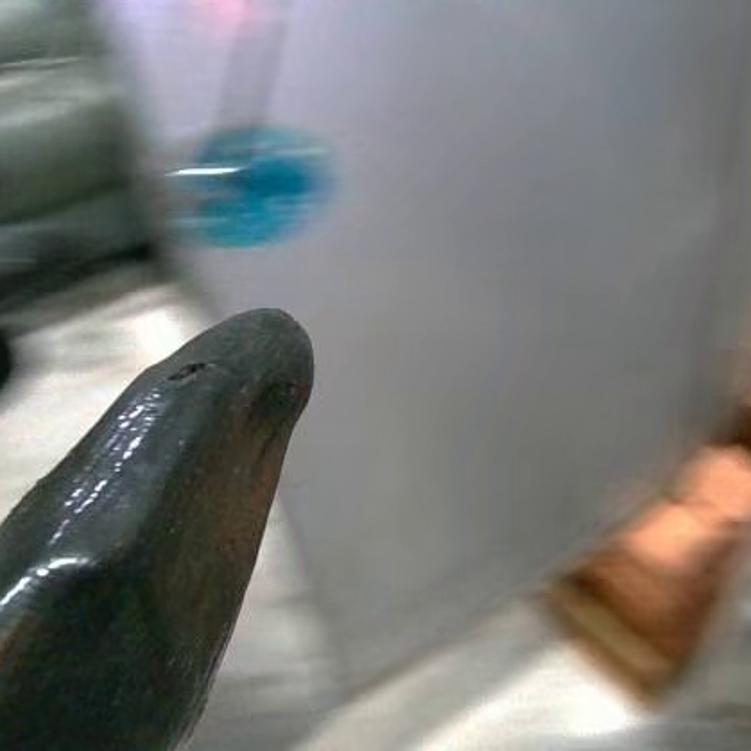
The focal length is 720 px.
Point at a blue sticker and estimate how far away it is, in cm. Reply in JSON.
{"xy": [258, 185], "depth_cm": 38.3}
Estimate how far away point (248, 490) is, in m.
0.080
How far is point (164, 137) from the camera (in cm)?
34.5
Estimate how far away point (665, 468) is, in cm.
88.8
